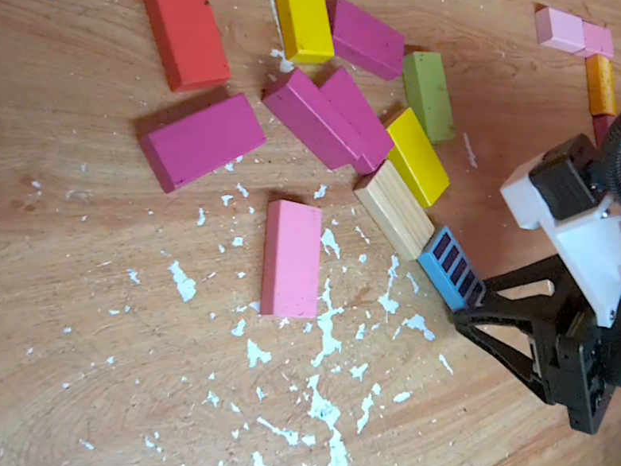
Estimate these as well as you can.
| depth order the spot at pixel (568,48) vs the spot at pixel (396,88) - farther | the spot at pixel (568,48) |
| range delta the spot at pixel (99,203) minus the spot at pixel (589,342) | -4.7 cm |
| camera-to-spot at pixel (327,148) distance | 31.7 cm |
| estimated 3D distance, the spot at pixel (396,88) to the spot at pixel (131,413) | 25.8 cm |
